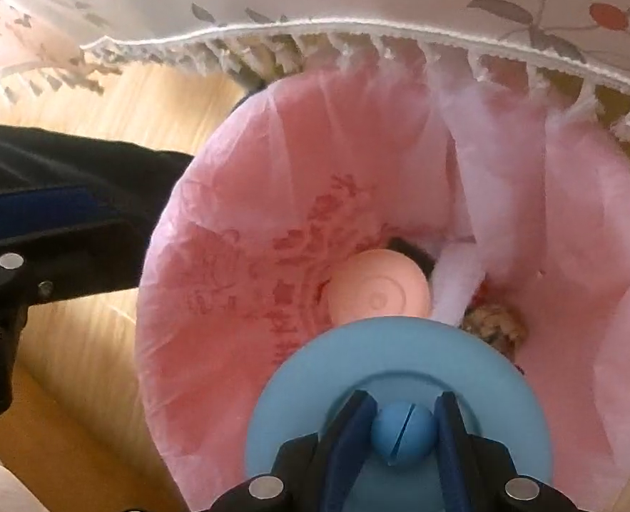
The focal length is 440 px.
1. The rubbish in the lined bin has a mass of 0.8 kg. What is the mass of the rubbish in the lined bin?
The rubbish in the bin has a mass of 0.8 kg.
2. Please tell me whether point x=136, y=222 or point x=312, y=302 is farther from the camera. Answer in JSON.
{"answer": "point x=312, y=302"}
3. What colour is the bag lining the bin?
The bag lining the bin is pink.
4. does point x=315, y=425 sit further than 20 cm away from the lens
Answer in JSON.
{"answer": false}
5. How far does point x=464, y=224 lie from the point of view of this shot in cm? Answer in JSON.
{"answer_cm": 34.4}
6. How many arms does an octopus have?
An octopus has eight arms.
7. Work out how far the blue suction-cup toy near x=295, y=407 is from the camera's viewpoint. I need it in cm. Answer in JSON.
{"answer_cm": 12.5}
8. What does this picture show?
Your gripper is holding a round blue object by its knob over a bin lined with a pink plastic bag that has some rubbish in it, beside a fringed, patterned cloth.
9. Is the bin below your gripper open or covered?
Open at the top
